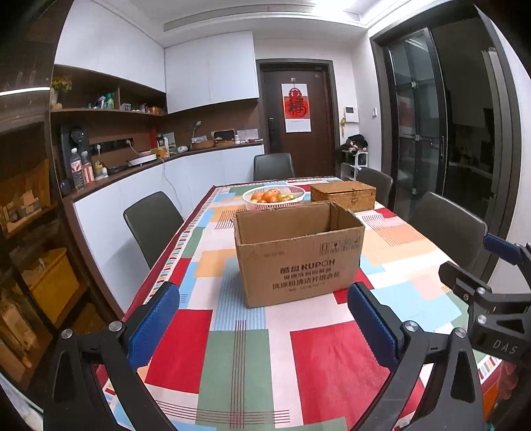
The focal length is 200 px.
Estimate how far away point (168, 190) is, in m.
1.668
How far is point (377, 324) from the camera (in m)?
0.074
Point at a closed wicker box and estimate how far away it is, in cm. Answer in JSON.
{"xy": [343, 196], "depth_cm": 72.4}
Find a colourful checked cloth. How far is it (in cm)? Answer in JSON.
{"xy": [239, 348], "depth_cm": 29.9}
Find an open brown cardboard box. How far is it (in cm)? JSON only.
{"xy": [299, 259], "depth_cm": 34.1}
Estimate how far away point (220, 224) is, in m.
0.778
